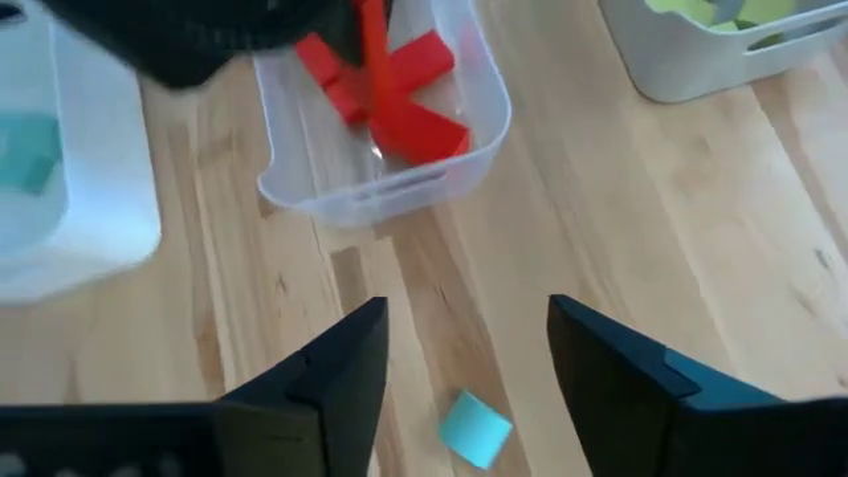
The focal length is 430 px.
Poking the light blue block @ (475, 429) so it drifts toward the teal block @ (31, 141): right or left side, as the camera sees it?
right

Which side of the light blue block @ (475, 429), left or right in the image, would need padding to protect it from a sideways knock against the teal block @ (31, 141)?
left

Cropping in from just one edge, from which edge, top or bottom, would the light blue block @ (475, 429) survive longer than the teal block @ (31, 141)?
top

